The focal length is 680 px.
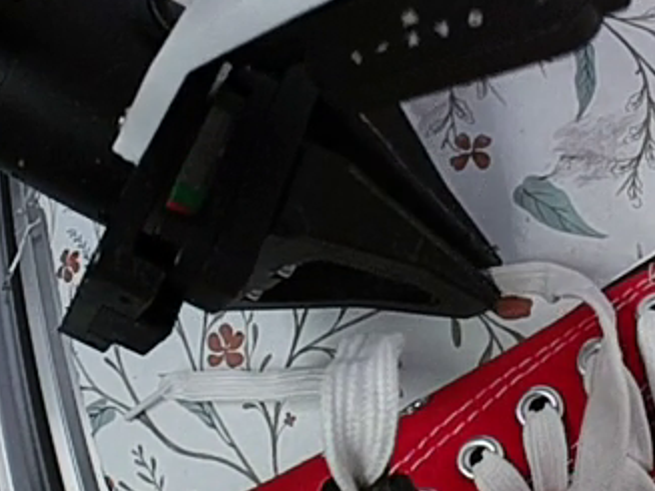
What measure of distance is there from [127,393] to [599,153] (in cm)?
18.1

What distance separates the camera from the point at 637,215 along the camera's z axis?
184 mm

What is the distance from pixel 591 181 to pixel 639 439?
0.308ft

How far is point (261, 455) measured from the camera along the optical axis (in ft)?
0.683

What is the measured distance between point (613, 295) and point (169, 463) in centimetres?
15.3

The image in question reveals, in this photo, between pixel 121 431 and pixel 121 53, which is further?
pixel 121 431

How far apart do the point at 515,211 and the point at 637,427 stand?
92 mm

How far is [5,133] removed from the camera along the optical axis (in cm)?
13.6

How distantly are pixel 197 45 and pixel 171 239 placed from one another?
0.036 metres

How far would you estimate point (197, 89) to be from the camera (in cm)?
12.7

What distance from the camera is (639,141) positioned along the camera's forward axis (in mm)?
191

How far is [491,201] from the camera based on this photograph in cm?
20.6

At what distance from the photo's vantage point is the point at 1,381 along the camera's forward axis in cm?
27.1

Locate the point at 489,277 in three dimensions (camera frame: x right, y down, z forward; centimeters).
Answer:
(4.3, 0.9, 18.1)

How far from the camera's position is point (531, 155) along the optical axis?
206 mm

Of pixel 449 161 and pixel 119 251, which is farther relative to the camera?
pixel 449 161

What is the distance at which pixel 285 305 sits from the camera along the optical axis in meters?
0.186

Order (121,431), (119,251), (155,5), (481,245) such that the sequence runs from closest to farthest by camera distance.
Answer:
(119,251) < (155,5) < (481,245) < (121,431)

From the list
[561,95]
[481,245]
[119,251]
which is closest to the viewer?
[119,251]

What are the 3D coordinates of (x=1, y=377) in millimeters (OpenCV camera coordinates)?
(-141, 61, 272)

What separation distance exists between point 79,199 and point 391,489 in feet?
0.317

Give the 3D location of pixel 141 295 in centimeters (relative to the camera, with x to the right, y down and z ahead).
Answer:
(-3.5, 1.0, 12.5)
